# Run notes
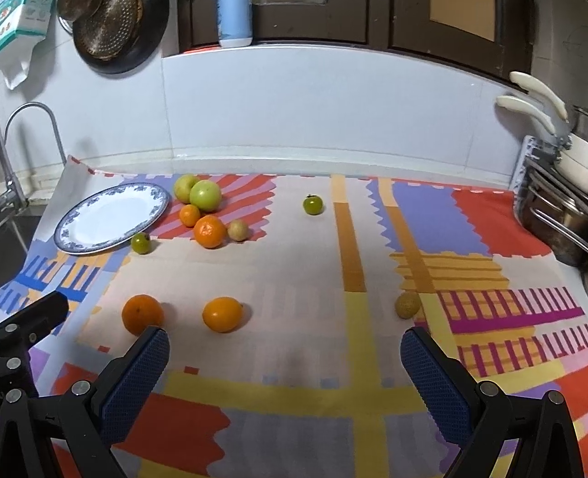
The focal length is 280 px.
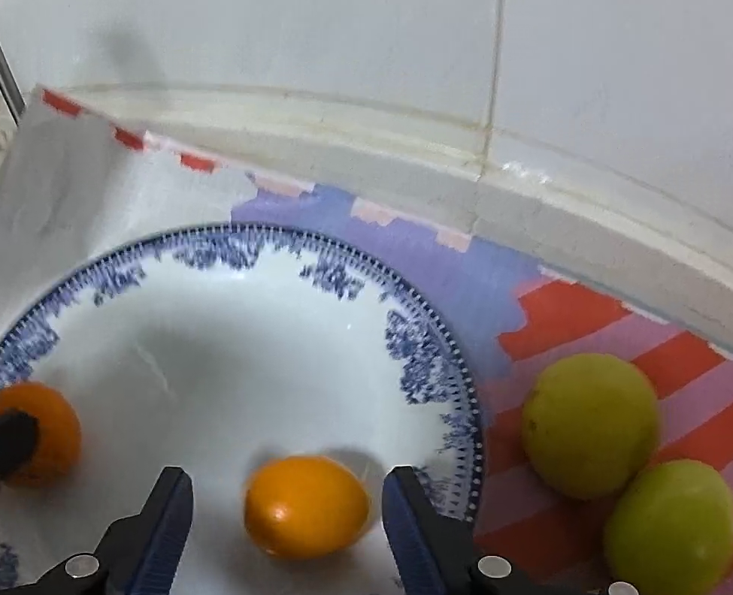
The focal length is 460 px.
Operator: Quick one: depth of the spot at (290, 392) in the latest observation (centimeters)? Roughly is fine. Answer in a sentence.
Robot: The estimated depth of the spot at (290, 392) in the latest observation from the camera is 17 cm.
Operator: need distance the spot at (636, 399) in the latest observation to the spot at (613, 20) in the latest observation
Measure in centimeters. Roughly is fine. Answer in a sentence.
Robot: The distance from the spot at (636, 399) in the latest observation to the spot at (613, 20) in the latest observation is 14 cm.
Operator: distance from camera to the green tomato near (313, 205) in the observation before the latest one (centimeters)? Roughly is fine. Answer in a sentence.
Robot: The distance between the lens and the green tomato near (313, 205) in the observation before the latest one is 41 cm.
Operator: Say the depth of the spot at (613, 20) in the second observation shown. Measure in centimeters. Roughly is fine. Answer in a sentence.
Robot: The distance from the camera to the spot at (613, 20) in the second observation shown is 14 cm.
